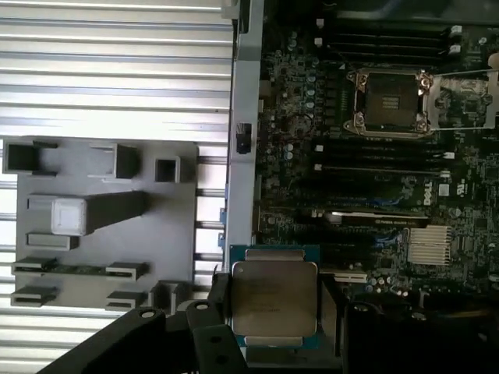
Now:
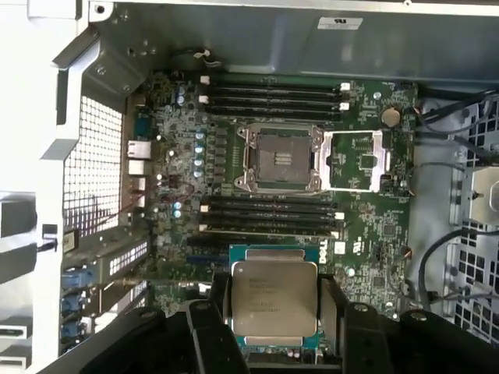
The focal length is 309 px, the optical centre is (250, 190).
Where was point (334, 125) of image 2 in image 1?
[439, 70]
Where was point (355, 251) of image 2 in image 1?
[458, 193]
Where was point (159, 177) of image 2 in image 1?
[273, 118]
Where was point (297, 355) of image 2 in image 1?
[406, 294]
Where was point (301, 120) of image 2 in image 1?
[407, 65]
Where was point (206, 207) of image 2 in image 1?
[321, 147]
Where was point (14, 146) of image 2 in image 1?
[116, 94]
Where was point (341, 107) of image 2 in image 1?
[452, 50]
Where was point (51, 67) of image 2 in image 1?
out of view
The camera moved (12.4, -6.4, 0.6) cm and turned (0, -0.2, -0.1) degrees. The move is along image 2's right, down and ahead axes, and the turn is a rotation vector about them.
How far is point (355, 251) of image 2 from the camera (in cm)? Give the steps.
Match in image 1: (458, 193)
Lens distortion: small
Corrected for the turn = (458, 193) rotated by (0, 0.2, 0.1) degrees = (460, 193)
Parallax in x = 460 - 355 = 105 px
Pixels from centre = 460 - 250 = 210 px
Depth = (focal length * move right - pixels from centre * move ahead) / parallax = (309 * 12.4 - 210 * 0.6) / 105 = (3831.6 - 126) / 105 = 3705.6 / 105 = 35.3 cm
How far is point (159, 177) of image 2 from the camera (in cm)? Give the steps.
Match in image 1: (273, 118)
Lens distortion: small
Corrected for the turn = (273, 118) rotated by (0, 0.2, 0.1) degrees = (274, 118)
Parallax in x = 274 - 159 = 115 px
Pixels from centre = 274 - 250 = 24 px
Depth = (focal length * move right - pixels from centre * move ahead) / parallax = (309 * 12.4 - 24 * 0.6) / 115 = (3831.6 - 14.4) / 115 = 3817.2 / 115 = 33.2 cm
